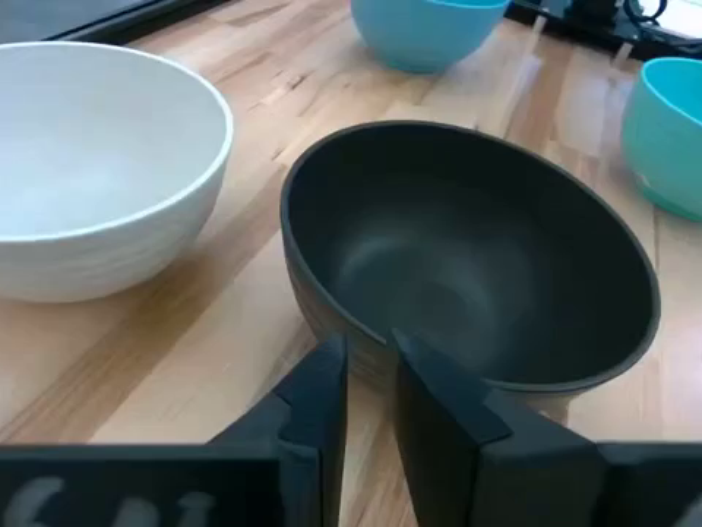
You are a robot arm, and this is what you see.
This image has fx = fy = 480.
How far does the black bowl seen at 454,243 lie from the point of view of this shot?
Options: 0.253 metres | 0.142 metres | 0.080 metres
0.253 metres
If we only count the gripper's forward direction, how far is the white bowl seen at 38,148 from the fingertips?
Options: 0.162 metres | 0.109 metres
0.162 metres
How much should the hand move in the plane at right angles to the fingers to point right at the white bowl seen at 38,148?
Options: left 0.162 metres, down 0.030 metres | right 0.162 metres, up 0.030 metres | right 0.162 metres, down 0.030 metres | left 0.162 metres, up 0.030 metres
left 0.162 metres, up 0.030 metres
